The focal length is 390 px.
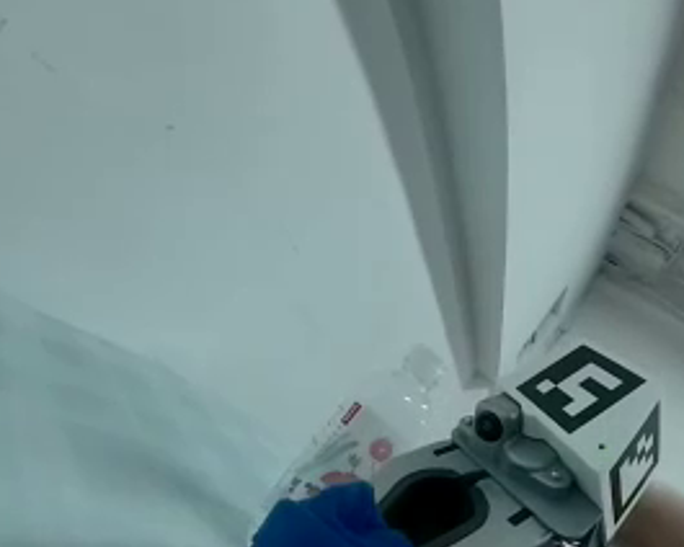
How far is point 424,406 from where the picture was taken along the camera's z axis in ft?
1.045

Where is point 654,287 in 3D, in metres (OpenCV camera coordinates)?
(2.524, -0.068, 2.731)

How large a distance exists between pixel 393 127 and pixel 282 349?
0.492 meters

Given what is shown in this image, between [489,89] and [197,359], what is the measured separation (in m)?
0.699

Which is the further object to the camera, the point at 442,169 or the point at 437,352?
the point at 437,352

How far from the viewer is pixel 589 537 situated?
0.440 ft

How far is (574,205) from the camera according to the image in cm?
139.1

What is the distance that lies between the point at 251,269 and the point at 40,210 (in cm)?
33.8

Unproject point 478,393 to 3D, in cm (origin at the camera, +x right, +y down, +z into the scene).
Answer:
(89.7, 74.5, 236.4)

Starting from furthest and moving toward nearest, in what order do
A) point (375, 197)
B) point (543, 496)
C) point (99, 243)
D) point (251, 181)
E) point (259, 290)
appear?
point (375, 197) > point (259, 290) > point (251, 181) > point (99, 243) > point (543, 496)

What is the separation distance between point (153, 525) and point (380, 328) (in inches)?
36.24

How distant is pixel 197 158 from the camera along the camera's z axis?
529mm

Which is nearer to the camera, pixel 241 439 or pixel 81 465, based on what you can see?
pixel 81 465

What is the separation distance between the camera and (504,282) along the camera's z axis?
121.0 cm

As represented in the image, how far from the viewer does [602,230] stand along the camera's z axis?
223.2cm

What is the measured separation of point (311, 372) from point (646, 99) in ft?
6.029

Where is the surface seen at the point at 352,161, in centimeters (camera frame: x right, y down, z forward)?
(1.7, -20.2, 73.7)

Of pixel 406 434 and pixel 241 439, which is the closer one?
pixel 406 434

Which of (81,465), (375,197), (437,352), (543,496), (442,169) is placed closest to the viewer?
(543,496)

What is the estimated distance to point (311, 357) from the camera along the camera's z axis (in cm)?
91.7

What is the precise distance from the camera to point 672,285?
2580 millimetres

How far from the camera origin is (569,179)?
3.903 ft

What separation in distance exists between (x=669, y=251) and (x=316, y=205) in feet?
9.231
